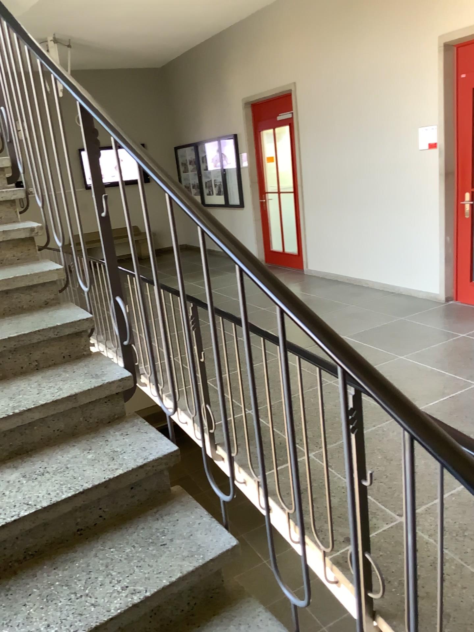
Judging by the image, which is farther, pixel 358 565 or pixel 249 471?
pixel 249 471

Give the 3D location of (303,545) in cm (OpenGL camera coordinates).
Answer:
(28, -99, -220)

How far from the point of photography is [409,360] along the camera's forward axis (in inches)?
156

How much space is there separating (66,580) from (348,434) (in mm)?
810

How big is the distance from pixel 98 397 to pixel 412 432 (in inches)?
47.6

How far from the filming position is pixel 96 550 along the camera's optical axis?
1424 millimetres

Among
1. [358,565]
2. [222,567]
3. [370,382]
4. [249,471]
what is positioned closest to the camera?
[370,382]

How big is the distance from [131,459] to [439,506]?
91 cm

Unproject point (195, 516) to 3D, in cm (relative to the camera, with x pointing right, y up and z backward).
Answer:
(-12, -61, -154)

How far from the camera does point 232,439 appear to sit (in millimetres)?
2762

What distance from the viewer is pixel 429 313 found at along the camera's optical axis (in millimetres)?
4844

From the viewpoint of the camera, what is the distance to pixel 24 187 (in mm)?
2637

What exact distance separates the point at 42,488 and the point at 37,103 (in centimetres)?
146

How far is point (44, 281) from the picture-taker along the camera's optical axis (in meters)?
2.19

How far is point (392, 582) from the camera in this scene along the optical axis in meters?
1.74

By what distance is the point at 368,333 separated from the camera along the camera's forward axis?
4547 mm

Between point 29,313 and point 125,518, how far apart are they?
98cm

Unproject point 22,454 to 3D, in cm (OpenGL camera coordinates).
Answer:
(-68, -46, -167)

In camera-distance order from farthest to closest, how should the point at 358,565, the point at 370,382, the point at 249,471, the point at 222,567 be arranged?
the point at 249,471, the point at 358,565, the point at 222,567, the point at 370,382

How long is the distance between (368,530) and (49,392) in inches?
46.4

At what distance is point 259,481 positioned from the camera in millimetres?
2605

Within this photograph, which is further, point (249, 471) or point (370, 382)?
point (249, 471)

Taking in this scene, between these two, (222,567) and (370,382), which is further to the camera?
(222,567)
